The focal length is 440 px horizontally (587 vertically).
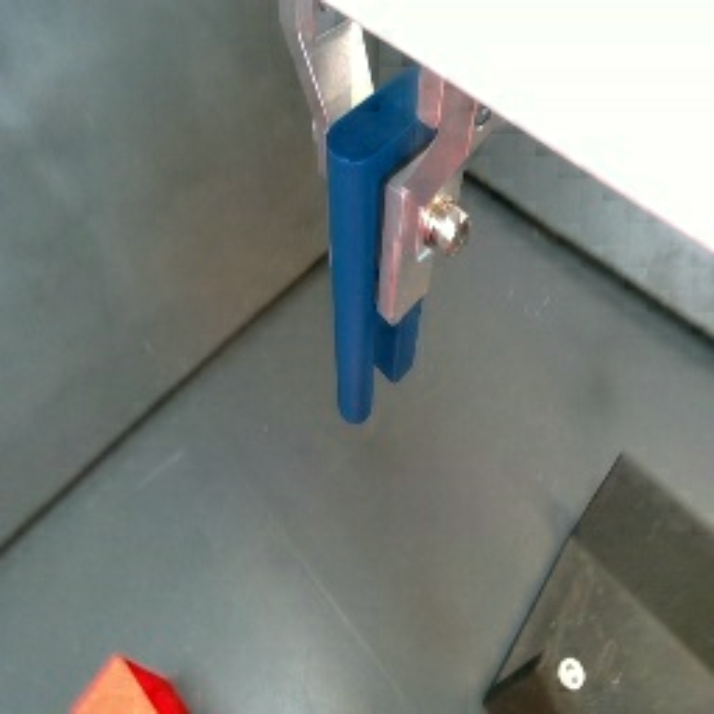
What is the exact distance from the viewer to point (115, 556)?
22.9cm

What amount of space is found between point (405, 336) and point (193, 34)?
0.670 ft

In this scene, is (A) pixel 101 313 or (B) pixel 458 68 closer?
(B) pixel 458 68

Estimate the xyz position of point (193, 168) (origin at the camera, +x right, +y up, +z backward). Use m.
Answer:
(-0.095, 0.088, -0.267)

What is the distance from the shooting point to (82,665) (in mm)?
207

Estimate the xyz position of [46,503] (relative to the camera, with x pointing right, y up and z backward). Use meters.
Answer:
(-0.165, -0.059, -0.235)

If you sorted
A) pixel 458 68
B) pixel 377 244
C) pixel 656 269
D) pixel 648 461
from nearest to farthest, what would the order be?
pixel 458 68, pixel 377 244, pixel 648 461, pixel 656 269

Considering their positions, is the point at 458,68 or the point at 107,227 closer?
the point at 458,68

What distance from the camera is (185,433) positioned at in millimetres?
262

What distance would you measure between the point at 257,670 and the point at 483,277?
235 mm

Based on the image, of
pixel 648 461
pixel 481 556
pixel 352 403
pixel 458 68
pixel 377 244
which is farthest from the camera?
pixel 648 461

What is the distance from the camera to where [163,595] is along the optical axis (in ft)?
0.722

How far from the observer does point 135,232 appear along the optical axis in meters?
0.252

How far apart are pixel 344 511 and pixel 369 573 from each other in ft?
0.092

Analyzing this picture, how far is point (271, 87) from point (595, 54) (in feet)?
0.866

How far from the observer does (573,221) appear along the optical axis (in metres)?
0.312

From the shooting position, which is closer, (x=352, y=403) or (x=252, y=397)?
(x=352, y=403)

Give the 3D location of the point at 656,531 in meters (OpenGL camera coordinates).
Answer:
(0.143, -0.060, -0.200)

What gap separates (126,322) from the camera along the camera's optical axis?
25.2 cm

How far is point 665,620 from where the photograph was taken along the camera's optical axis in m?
0.201

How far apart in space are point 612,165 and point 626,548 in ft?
0.626

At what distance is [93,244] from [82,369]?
5.3 centimetres

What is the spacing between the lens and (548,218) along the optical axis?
1.055ft
